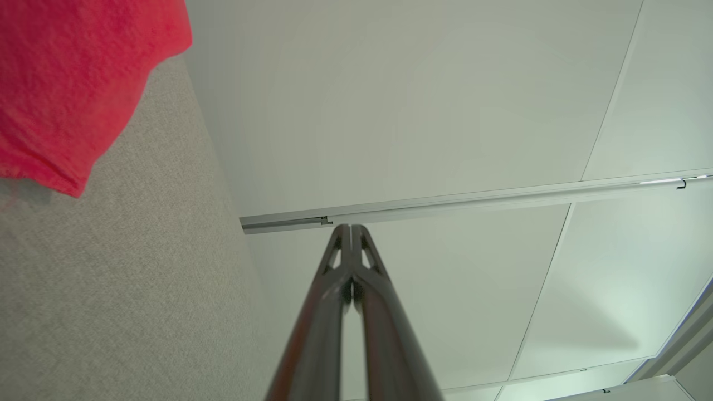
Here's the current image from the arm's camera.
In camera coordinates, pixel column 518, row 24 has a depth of fifty-two centimetres.
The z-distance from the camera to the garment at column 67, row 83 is twelve centimetres.
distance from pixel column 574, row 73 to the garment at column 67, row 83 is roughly seventy-nine centimetres
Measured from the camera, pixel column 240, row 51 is fifty-two centimetres away.
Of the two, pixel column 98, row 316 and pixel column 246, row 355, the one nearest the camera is pixel column 98, row 316.
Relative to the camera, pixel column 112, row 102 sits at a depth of fourteen centimetres.
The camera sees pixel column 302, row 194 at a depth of seventy centimetres.
